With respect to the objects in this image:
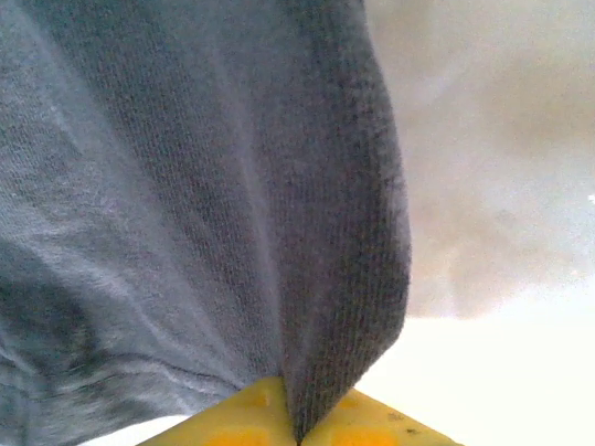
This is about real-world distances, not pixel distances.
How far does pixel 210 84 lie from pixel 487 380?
3.73 inches

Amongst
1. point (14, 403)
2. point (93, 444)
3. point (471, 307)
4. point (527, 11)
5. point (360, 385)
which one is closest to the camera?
point (527, 11)

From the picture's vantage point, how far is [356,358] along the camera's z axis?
3.21 inches

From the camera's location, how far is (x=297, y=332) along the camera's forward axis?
88 mm

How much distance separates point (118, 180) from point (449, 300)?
8.5cm

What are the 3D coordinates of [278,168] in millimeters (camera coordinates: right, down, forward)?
(-4, -11, 85)

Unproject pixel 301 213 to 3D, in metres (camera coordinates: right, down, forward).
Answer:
(0.001, -0.002, 0.085)

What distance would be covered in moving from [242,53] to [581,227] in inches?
2.80

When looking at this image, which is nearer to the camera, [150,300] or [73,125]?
[73,125]

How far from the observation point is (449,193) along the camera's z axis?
86 millimetres

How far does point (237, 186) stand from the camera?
0.098 meters

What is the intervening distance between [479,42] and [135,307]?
11.5 centimetres

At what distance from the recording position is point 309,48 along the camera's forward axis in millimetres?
74

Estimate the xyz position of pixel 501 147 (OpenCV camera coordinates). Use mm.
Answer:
(37, -14, 79)

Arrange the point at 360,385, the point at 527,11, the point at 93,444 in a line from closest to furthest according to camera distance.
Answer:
the point at 527,11 < the point at 360,385 < the point at 93,444

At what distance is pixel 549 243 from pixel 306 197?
0.159 feet

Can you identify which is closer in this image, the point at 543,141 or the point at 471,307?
the point at 543,141

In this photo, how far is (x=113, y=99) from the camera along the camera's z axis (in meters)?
0.097

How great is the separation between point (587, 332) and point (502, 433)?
40mm

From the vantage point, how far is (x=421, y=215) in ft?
0.296

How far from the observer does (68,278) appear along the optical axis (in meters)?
0.135

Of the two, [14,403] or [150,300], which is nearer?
[150,300]

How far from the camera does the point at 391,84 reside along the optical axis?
8.0 centimetres
